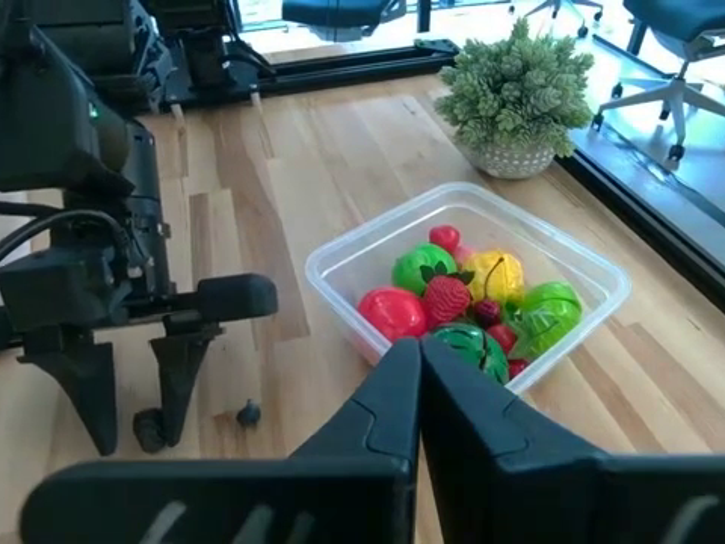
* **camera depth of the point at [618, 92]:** 293.2 centimeters
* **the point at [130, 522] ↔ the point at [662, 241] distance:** 49.5 centimeters
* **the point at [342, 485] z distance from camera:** 3.5 centimeters
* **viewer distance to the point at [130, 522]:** 3.7 centimeters
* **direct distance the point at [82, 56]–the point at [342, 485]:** 27.8 centimeters
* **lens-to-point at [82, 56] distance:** 24.4 centimeters
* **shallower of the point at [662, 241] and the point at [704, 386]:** The point at [704, 386]
